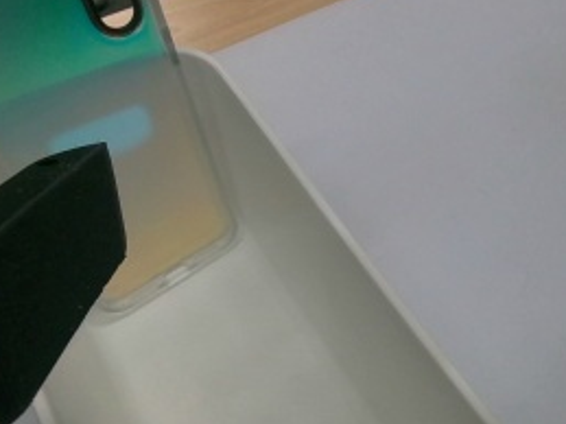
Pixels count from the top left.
Does the surface at (355, 370) appear closer to the camera than the surface at (269, 53) in this picture? yes
Now determine: the surface at (516, 226) or the surface at (114, 71), which is farther from the camera? the surface at (516, 226)
Quick one: depth of the surface at (75, 169)? 0.08 meters
Estimate how far from the lens the surface at (258, 348) is. 0.22 meters
Camera distance of the surface at (276, 422)? 0.20 meters
